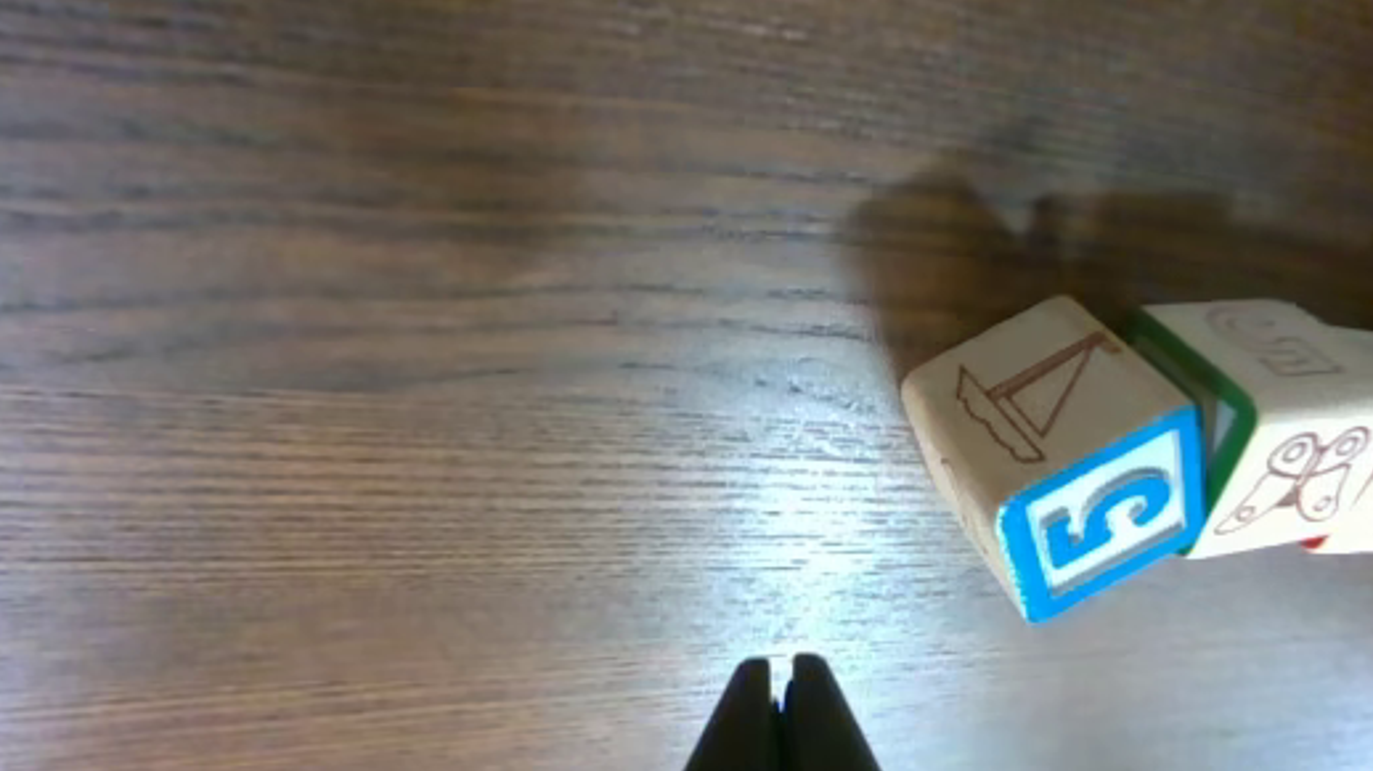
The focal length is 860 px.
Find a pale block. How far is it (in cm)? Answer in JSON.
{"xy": [1056, 425], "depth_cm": 11.2}
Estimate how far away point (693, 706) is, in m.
0.162
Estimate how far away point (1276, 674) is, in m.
0.234
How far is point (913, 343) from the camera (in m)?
0.129
